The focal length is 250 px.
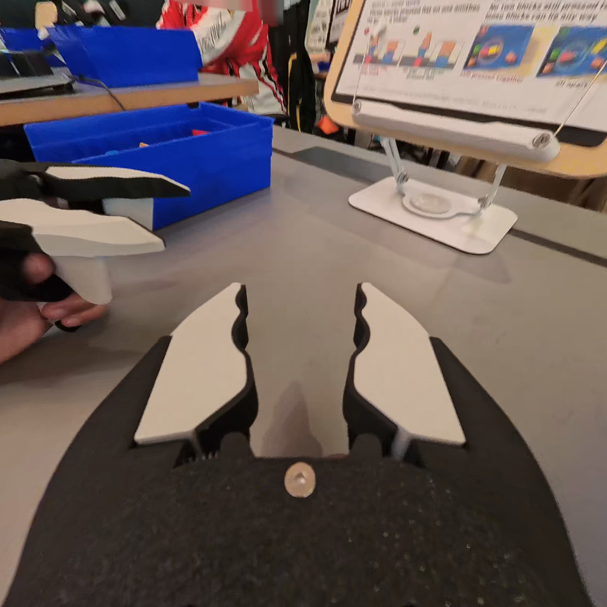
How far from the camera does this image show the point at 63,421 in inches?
7.12

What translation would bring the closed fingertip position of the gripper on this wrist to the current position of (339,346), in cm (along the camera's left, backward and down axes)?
(-3.3, -8.6, 4.8)

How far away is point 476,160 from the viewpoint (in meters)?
1.167

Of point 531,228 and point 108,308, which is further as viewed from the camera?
point 531,228

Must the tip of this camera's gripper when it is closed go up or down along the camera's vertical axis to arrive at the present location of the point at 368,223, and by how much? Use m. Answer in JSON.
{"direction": "up", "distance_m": 0.112}

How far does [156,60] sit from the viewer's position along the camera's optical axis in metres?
0.654

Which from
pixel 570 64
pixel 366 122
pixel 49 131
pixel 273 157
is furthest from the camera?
pixel 273 157

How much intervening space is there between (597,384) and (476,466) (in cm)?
25.2

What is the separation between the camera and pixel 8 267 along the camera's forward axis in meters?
0.139

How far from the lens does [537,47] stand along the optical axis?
22.6 cm

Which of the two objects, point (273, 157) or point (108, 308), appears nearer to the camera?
point (108, 308)

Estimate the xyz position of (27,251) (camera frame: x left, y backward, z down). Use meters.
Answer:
(0.152, -0.140, -0.029)

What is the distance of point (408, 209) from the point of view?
1.327 feet

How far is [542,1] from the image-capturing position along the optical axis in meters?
0.221

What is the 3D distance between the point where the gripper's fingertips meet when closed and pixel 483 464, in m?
0.106

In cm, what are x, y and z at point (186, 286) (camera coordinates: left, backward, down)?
(12.9, -28.1, -1.8)

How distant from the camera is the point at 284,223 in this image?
14.91 inches

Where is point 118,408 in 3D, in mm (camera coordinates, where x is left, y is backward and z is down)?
(48, -66, 27)

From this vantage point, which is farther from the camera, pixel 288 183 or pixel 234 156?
pixel 288 183

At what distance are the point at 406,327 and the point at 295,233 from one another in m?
0.291

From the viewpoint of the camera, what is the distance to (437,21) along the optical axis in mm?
265

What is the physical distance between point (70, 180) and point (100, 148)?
0.336m

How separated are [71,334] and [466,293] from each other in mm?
394

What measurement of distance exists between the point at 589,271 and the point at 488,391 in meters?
0.249

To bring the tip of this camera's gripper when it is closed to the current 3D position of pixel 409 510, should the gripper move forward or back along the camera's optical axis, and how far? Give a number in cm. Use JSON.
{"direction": "back", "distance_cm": 9.8}

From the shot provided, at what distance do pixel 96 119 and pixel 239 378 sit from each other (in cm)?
54.0

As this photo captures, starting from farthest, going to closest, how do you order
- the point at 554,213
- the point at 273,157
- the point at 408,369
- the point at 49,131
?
the point at 273,157, the point at 554,213, the point at 49,131, the point at 408,369
